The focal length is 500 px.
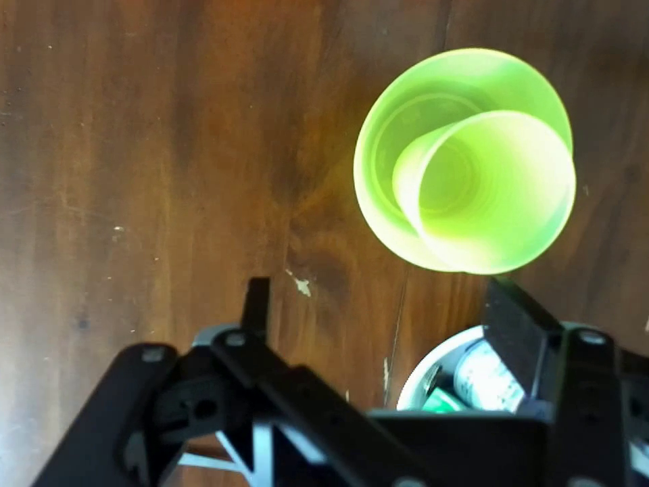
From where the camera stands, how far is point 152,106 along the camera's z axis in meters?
0.30

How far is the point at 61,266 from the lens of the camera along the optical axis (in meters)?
0.31

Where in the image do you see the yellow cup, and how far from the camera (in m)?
[491,196], 0.312 m

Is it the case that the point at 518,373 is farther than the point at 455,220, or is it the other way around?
the point at 455,220

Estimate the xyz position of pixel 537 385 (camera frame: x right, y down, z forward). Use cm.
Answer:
(5.6, 3.8, 13.5)

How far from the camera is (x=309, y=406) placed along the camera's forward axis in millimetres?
88

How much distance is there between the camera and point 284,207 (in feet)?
1.05

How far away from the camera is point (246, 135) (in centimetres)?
30.7

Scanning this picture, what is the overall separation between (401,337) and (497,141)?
0.476 ft

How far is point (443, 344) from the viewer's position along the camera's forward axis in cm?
33.2

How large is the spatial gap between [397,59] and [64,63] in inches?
7.86

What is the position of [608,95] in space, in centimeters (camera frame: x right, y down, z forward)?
(17.9, -9.4, 32.9)

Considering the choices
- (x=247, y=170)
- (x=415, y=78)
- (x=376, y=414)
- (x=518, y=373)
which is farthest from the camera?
(x=247, y=170)

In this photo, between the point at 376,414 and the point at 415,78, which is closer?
the point at 376,414

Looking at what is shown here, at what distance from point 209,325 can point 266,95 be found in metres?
0.15

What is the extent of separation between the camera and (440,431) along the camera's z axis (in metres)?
0.09

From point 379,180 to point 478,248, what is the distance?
72 mm

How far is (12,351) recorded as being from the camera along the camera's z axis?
320 mm
